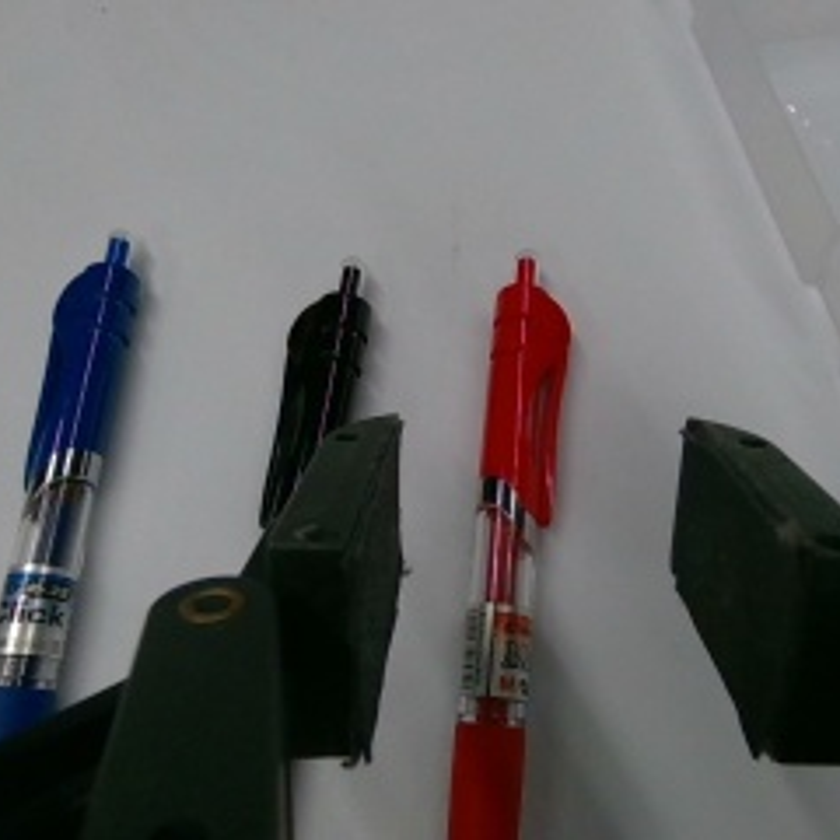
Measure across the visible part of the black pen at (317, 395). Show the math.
Physical size ~ 1.3 cm
Endpoints: (286, 390), (349, 400)
Apparent size = sqrt((349 - 286)**2 + (400 - 390)**2) = 64 px
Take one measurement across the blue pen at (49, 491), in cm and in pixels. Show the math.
Physical size ~ 1.3 cm
Endpoints: (24, 486), (93, 500)
Apparent size = sqrt((93 - 24)**2 + (500 - 486)**2) = 70 px
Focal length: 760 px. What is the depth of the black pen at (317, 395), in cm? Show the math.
Depth = focal length * physical size / apparent size = 760 * 1.3 / 64 = 15.4 cm
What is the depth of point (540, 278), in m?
0.172
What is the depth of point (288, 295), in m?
0.170
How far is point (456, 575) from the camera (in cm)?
14.4
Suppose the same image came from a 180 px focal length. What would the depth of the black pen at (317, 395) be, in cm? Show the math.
Depth = focal length * physical size / apparent size = 180 * 1.3 / 64 = 3.7 cm
